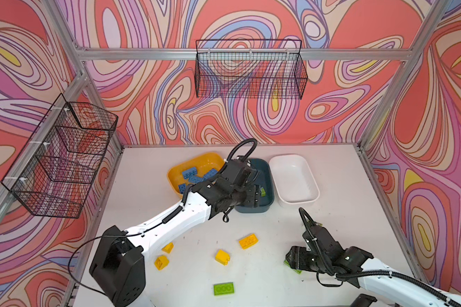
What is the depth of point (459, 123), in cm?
75.1
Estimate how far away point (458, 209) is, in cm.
74.7
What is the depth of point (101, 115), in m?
0.874
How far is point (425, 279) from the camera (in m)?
0.886
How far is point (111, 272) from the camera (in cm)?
45.8
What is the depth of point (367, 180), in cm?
113.9
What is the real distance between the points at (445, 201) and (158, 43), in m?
1.091
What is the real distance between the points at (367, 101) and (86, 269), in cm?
128.2
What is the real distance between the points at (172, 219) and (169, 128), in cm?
79.1
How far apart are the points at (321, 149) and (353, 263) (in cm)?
76.6
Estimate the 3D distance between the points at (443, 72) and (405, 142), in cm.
27.0
